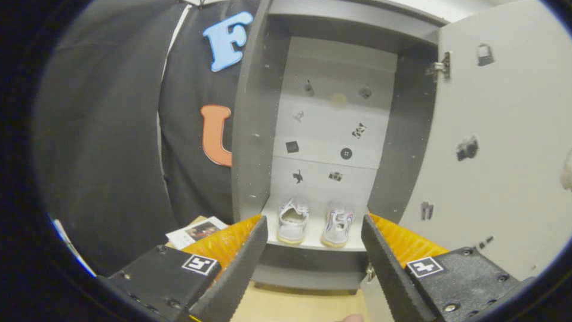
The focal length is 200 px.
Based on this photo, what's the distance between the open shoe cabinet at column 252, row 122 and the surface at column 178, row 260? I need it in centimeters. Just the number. 32.2
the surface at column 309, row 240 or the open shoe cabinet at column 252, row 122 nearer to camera open shoe cabinet at column 252, row 122
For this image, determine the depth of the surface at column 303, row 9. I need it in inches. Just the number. 10.4
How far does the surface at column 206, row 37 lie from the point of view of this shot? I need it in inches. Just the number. 29.1
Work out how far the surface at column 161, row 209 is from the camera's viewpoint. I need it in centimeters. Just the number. 94.1
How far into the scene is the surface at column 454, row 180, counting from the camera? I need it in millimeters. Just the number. 216
